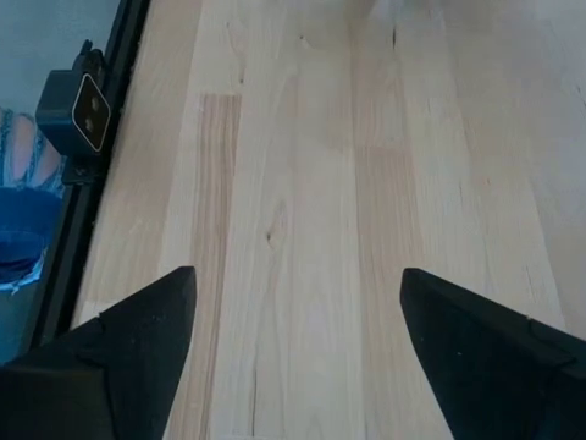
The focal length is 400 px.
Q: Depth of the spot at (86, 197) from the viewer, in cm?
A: 28.2 centimetres
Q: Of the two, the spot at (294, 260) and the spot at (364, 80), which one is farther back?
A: the spot at (364, 80)
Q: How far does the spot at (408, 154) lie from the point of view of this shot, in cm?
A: 32.8 centimetres
